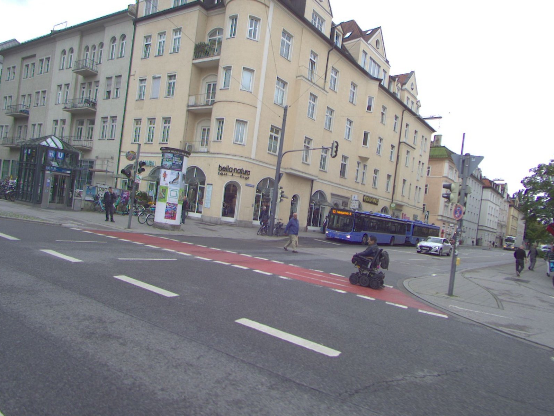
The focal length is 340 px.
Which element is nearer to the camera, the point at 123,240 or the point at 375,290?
the point at 375,290

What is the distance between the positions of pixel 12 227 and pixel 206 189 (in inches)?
602

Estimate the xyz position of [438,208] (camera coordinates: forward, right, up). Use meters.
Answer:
(62.29, 29.61, -0.10)

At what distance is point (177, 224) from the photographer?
720 inches

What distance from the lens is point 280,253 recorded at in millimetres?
14149

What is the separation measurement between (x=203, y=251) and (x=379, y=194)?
3509cm

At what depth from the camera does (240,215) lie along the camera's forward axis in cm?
2594

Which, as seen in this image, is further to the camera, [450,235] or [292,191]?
[450,235]

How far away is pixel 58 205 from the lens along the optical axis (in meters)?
21.0

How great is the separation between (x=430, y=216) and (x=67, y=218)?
199 ft

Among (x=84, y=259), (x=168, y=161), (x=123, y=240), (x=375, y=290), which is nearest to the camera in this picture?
(x=84, y=259)

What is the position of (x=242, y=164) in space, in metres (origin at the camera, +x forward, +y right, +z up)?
(25.83, -2.60, 3.11)

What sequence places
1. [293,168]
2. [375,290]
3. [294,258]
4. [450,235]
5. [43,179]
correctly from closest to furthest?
[375,290] < [294,258] < [43,179] < [293,168] < [450,235]

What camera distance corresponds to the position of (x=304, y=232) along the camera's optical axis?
100 feet

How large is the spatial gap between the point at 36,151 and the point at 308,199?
2093 cm

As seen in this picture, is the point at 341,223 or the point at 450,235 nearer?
the point at 341,223

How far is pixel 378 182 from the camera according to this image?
140 ft

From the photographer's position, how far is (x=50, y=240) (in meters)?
9.66

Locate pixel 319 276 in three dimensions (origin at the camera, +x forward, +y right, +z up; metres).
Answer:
(9.80, 1.22, -1.91)

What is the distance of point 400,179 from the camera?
150ft

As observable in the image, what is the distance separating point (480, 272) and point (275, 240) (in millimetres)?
11421

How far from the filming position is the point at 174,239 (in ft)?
46.3

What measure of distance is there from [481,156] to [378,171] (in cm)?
3391
